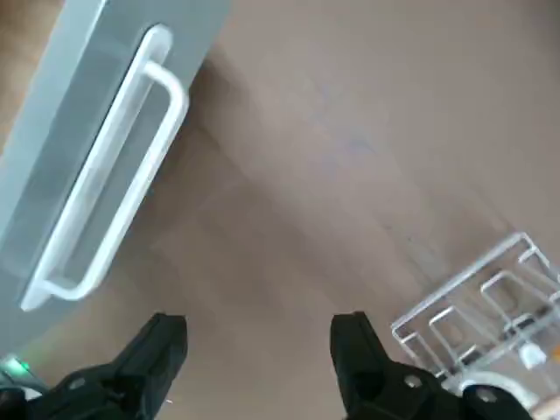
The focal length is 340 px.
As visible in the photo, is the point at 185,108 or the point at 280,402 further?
the point at 280,402

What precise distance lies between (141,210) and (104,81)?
32.7 cm

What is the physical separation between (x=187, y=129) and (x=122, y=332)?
1.077 feet

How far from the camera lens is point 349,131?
44.7cm

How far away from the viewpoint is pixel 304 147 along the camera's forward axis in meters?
0.45

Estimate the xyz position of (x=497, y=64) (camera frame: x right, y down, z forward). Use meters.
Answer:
(0.270, -0.188, 0.422)

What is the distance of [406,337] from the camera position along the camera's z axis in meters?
0.50

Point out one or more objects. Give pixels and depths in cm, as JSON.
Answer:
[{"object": "pale bar handle", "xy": [109, 171], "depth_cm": 21.8}]

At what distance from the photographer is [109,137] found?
0.20 meters

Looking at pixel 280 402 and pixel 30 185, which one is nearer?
pixel 30 185

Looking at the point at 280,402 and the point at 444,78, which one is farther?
the point at 280,402

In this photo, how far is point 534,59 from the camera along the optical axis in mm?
419

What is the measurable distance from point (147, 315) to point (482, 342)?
50.1 centimetres

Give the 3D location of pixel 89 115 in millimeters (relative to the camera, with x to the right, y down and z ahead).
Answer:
(-105, -53, 182)

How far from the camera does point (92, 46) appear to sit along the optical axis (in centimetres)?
15.8

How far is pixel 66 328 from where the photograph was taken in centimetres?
52.4

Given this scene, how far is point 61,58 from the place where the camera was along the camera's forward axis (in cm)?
15.5

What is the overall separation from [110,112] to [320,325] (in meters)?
0.41
